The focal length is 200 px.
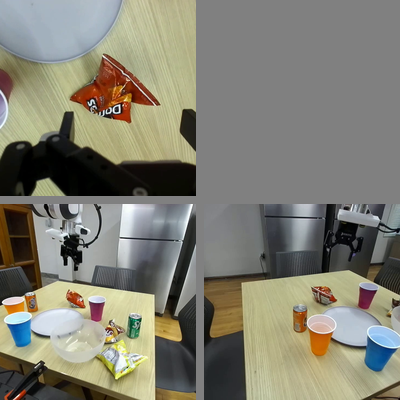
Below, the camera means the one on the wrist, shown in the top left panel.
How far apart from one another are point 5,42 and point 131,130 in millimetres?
319

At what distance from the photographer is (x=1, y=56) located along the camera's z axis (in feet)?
1.167

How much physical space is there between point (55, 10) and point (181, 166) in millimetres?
330

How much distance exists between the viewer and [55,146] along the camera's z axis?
0.108 metres

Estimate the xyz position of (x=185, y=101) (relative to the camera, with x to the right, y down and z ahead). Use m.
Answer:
(0.198, 0.008, 0.462)

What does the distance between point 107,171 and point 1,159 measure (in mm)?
53

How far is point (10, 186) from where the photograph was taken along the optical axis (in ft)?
0.264

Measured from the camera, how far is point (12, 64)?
36.3 cm

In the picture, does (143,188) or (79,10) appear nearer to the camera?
(143,188)

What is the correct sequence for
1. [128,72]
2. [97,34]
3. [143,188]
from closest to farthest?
1. [143,188]
2. [128,72]
3. [97,34]

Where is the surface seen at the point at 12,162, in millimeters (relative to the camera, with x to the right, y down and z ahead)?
(-41, 31, 94)

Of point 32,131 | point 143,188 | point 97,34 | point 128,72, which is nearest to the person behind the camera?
point 143,188

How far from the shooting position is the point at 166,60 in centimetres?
41.8

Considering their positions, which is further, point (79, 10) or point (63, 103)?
point (63, 103)

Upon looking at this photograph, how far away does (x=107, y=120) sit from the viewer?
441 millimetres

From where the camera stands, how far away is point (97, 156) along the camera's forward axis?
93 mm

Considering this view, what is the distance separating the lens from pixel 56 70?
381 millimetres

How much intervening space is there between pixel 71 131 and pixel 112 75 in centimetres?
20.0

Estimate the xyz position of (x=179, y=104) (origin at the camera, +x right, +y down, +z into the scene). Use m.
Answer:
(0.184, 0.014, 0.462)

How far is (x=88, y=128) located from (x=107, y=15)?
23.3 cm

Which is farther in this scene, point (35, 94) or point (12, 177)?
point (35, 94)

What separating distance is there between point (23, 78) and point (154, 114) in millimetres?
294

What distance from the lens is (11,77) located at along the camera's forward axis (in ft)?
1.219
